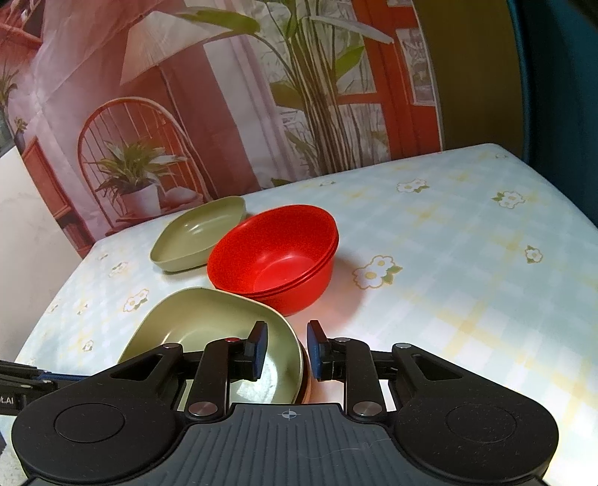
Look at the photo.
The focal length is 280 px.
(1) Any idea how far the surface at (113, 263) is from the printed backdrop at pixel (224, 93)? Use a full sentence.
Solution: The surface at (113, 263) and the printed backdrop at pixel (224, 93) are 15.9 in apart.
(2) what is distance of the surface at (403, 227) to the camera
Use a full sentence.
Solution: The camera is separated from the surface at (403, 227) by 11.4 in.
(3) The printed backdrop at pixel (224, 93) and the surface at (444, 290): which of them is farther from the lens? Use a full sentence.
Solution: Of the printed backdrop at pixel (224, 93) and the surface at (444, 290), the more distant from the viewpoint is the printed backdrop at pixel (224, 93).
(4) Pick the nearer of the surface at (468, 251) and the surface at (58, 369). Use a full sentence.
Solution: For the surface at (468, 251) versus the surface at (58, 369), closer to the camera is the surface at (468, 251).
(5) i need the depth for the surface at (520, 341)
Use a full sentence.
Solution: The z-distance from the camera to the surface at (520, 341) is 5.7 in.
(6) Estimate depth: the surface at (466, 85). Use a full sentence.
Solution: In camera coordinates, the surface at (466, 85) has a depth of 14.5 in.
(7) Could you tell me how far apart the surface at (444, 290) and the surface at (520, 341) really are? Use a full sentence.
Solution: In the real scene, the surface at (444, 290) and the surface at (520, 341) are separated by 3.2 in, point to point.
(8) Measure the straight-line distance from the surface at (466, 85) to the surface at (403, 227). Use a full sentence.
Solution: Going straight from the surface at (466, 85) to the surface at (403, 227) covers 14.7 in.
